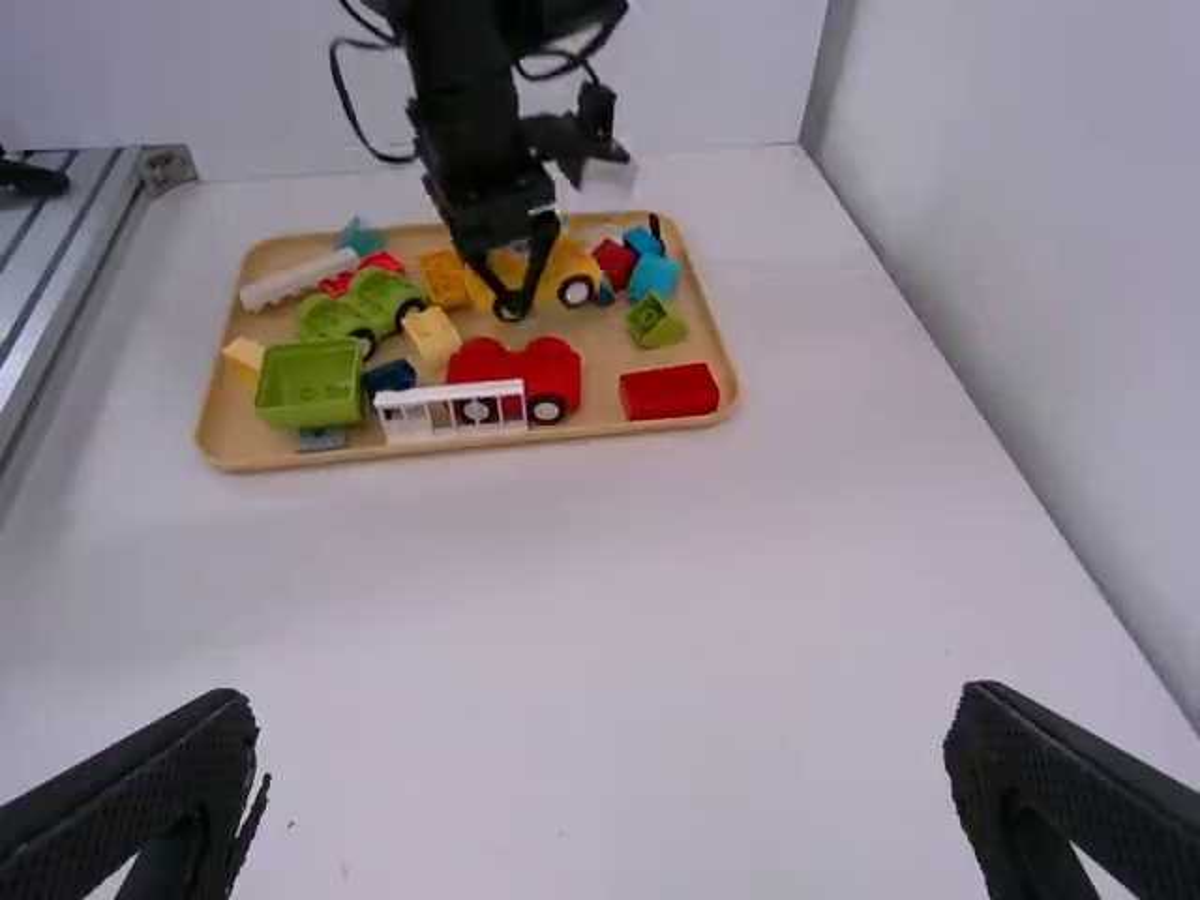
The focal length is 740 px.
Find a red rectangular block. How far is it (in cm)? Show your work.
Location: (677, 392)
Edge pixels: (623, 400), (716, 386)
Apparent size = sqrt((716 - 623)^2 + (400 - 386)^2) = 94 px
Real size ≈ 6.6 cm
Distance = focal length * real size / apparent size = 740 * 6.6 / 94 = 52.0 cm
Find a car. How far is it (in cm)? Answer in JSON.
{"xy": [548, 364], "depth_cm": 51.7}
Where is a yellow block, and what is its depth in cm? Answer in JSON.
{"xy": [244, 355], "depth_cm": 51.4}
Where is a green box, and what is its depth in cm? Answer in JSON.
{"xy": [310, 383], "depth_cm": 50.4}
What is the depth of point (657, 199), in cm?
72.1
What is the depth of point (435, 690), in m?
0.395
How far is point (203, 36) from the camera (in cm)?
63.1
